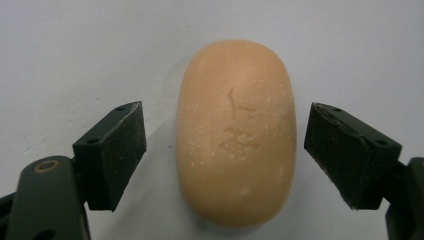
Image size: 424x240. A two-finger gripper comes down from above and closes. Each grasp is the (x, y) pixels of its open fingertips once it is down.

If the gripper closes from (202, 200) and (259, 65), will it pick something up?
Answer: No

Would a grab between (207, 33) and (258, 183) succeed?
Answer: No

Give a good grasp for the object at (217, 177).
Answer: [[158, 130], [305, 128]]

